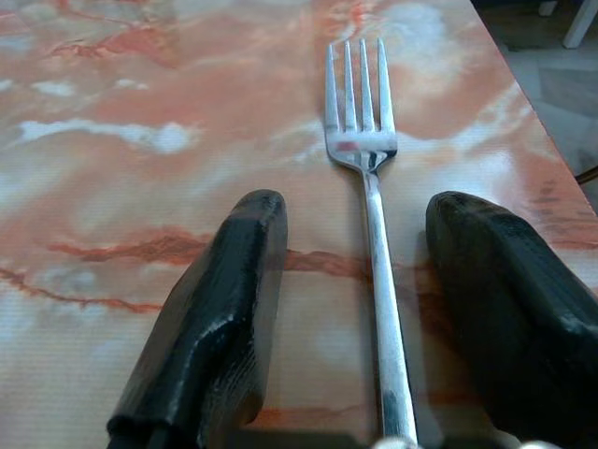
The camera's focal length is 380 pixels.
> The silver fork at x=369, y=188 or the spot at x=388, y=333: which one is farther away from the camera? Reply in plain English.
Of the silver fork at x=369, y=188 and the spot at x=388, y=333, the more distant from the viewpoint is the silver fork at x=369, y=188.
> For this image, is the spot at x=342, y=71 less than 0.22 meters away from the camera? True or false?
true
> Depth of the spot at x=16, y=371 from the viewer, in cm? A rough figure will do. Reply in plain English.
In this image, the depth of the spot at x=16, y=371 is roughly 9 centimeters.
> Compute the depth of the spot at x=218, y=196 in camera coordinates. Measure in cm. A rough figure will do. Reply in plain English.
The z-distance from the camera to the spot at x=218, y=196 is 12 centimeters.
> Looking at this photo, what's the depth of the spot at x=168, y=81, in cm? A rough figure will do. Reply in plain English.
The distance from the camera to the spot at x=168, y=81 is 17 centimeters.
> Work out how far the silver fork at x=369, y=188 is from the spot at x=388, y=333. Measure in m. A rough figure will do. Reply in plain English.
Going straight from the silver fork at x=369, y=188 to the spot at x=388, y=333 covers 0.05 meters.
